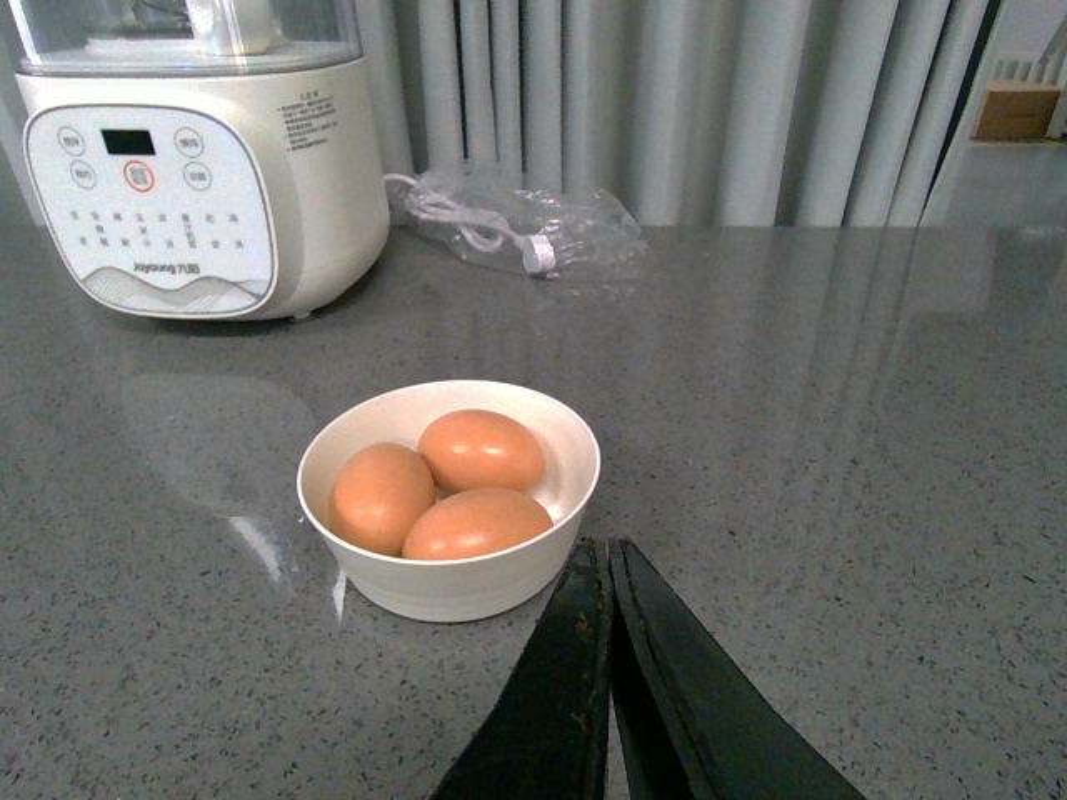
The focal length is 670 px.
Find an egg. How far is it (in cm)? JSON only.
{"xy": [472, 524], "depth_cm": 23.3}
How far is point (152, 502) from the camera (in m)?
0.31
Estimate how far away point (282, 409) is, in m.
0.38
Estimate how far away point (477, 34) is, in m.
0.59
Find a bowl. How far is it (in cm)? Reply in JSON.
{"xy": [479, 587], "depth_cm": 22.8}
